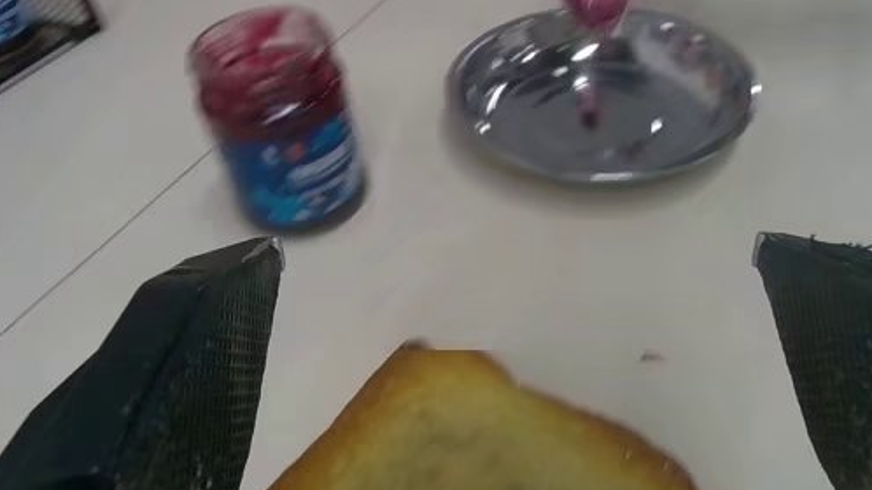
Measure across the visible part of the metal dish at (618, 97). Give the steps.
True size ≈ 13.7 cm
Edge pixels: (449, 97), (755, 97)
Size in pixels = 755 − 449 = 306 px
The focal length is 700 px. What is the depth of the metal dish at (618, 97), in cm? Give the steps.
Depth = focal length × true size ÷ size in pixels = 700 × 13.7 ÷ 306 = 31.3 cm
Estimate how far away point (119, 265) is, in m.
0.29
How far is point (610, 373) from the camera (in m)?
0.23
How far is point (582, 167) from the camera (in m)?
0.29
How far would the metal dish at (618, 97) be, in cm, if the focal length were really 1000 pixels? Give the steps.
Depth = focal length × true size ÷ size in pixels = 1000 × 13.7 ÷ 306 = 44.8 cm
